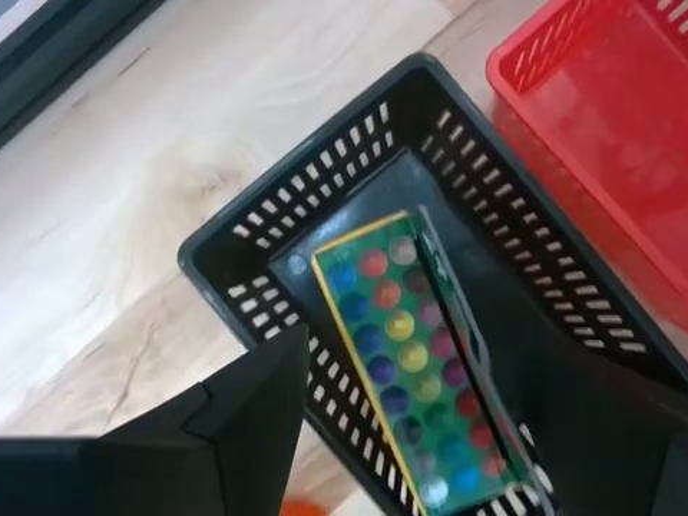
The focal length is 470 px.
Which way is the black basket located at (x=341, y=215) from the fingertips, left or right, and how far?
2.4 centimeters to the left
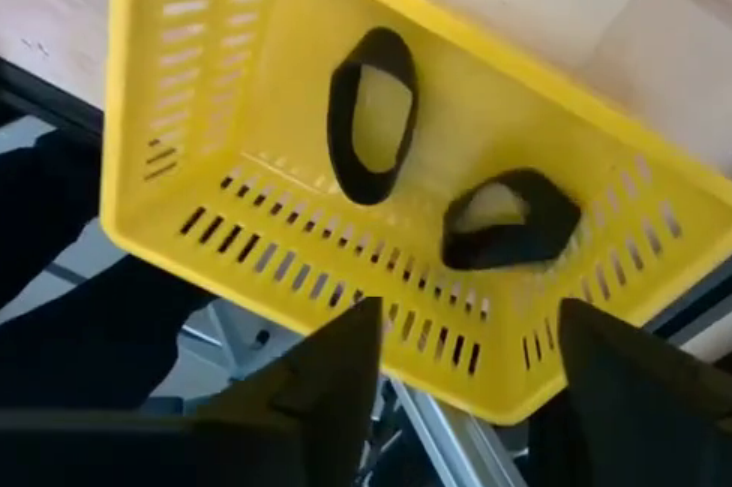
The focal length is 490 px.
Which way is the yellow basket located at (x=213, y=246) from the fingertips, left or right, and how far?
8.2 centimeters to the left
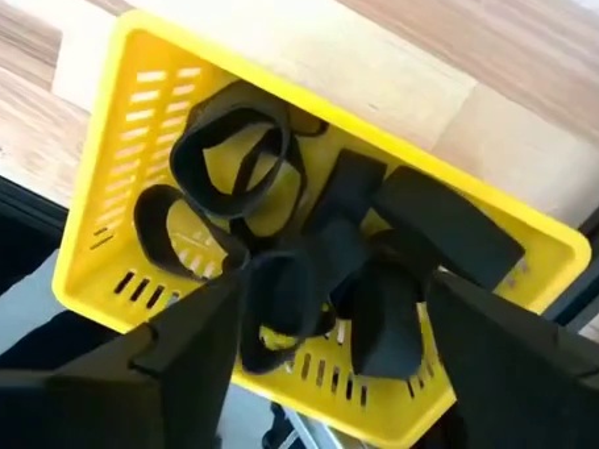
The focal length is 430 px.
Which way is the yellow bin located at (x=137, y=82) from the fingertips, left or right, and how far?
6.0 centimeters to the left
